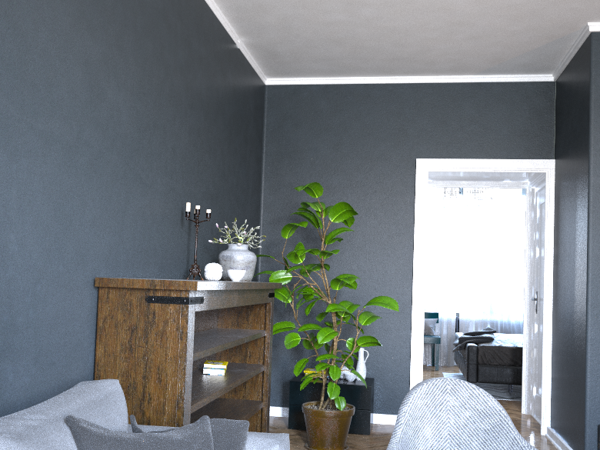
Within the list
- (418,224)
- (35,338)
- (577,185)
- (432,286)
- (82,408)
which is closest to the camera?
(82,408)

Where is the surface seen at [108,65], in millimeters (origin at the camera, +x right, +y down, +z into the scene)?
(-842, -700, 3016)

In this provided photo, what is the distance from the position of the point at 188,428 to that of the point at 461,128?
14.1 ft

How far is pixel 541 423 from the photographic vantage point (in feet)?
18.3

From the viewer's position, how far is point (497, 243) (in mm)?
10191

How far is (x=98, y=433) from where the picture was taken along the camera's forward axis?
199 centimetres

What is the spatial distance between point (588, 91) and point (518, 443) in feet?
9.74

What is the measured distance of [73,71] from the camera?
2.70 metres

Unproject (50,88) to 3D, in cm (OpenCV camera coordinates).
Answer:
(-92, -51, 253)

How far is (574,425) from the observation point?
4.77 metres

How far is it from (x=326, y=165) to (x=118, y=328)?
3478mm

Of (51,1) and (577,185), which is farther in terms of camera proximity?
(577,185)

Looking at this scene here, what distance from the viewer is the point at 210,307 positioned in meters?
3.14

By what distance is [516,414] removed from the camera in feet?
21.2

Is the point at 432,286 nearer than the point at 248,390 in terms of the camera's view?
No

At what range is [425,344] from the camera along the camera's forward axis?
10.2 metres

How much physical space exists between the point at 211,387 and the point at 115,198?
113 cm

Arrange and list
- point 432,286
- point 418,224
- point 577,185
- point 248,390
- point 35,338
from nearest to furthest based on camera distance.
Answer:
point 35,338 < point 248,390 < point 577,185 < point 418,224 < point 432,286

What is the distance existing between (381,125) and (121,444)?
449cm

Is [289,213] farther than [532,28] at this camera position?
Yes

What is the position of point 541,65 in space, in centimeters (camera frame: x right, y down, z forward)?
(195, -129, 557)

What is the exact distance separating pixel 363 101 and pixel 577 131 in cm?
185

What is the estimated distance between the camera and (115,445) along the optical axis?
197 cm
